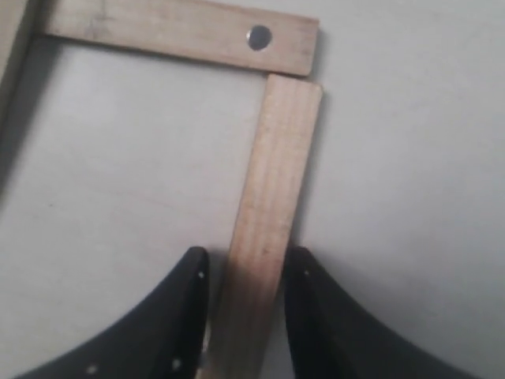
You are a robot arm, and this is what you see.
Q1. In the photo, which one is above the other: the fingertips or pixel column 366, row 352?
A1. the fingertips

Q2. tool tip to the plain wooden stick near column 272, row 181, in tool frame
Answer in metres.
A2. right by 0.007 m, then up by 0.029 m, then forward by 0.005 m

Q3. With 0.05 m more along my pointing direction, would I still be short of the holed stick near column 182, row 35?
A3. no

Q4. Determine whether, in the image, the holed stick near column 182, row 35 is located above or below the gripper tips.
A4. above

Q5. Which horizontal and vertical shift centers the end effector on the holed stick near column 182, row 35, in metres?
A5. left by 0.020 m, then up by 0.070 m

